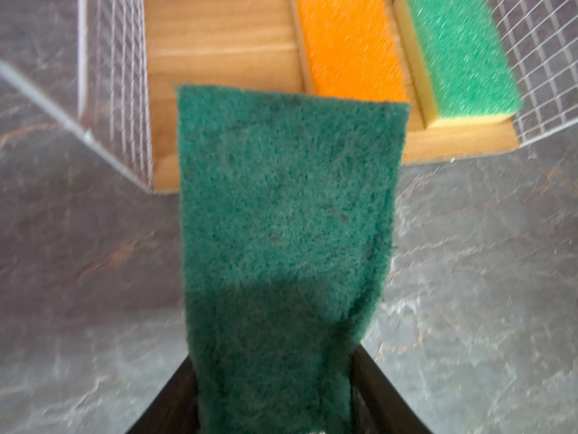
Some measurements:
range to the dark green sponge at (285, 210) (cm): 7.4
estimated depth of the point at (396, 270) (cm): 19.1
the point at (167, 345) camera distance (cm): 15.7
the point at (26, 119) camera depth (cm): 16.7
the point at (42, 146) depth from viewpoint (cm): 16.5
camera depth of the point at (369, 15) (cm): 18.8
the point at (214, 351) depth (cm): 7.4
